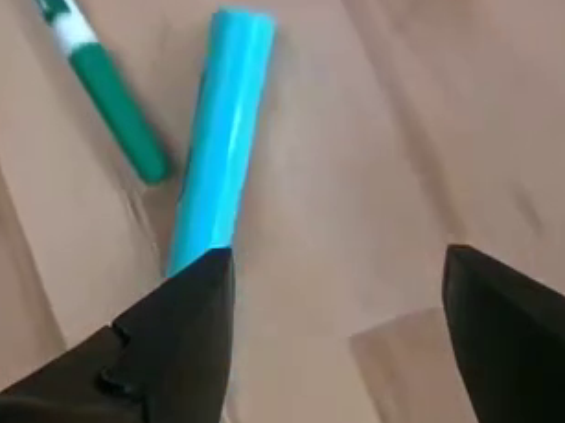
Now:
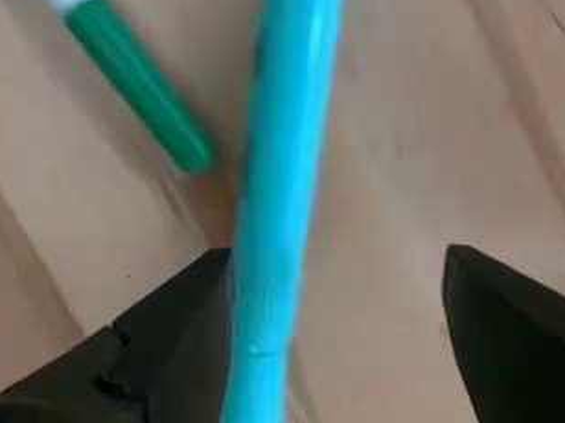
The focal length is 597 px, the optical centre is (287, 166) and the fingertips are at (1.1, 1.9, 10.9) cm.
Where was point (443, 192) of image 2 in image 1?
[350, 220]
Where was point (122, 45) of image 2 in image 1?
[107, 78]
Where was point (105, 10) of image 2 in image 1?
[99, 53]
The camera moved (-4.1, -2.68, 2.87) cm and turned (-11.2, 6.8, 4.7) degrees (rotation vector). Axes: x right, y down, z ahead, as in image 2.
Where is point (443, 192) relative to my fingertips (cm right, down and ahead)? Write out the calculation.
In image 1: (350, 220)
Lens distortion: small
With the camera's turn undone = (350, 220) rotated by (11.2, -6.8, -4.7) degrees = (278, 101)
Disparity in x = 278 - 443 = -165 px
Pixels from centre = 278 - 287 = -9 px
Depth = (focal length × move right - pixels from centre × move ahead) / disparity = (597 × (-4.1) - (-9) × 2.87) / (-165) = (-2447.7 - (-25.83)) / (-165) = -2421.87 / (-165) = 14.7 cm
Right of the camera = (x - centre x) × depth / focal length = (443 - 287) × 14.7 / 597 = 3.8 cm
Down from the camera = (y - centre y) × depth / focal length = (192 - 166) × 14.7 / 597 = 0.6 cm
Offset = (right, down, depth) - fingertips = (3.8, 0.6, 14.7) - (1.1, 1.9, 10.9) = (2.7, -1.3, 3.8) cm
Between the fingers? no
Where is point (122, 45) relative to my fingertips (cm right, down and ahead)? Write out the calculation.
In image 1: (107, 78)
Lens distortion: small
With the camera's turn undone = (107, 78) rotated by (11.2, -6.8, -4.7) degrees = (3, -34)
Disparity in x = 3 - 122 = -119 px
Pixels from centre = 3 - 287 = -284 px
Depth = (focal length × move right - pixels from centre × move ahead) / disparity = (597 × (-4.1) - (-284) × 2.87) / (-119) = (-2447.7 - (-815.08)) / (-119) = -1632.62 / (-119) = 13.7 cm
Right of the camera = (x - centre x) × depth / focal length = (122 - 287) × 13.7 / 597 = -3.8 cm
Down from the camera = (y - centre y) × depth / focal length = (45 - 166) × 13.7 / 597 = -2.8 cm
Offset = (right, down, depth) - fingertips = (-3.8, -2.8, 13.7) - (1.1, 1.9, 10.9) = (-4.9, -4.7, 2.8) cm
Between the fingers? no
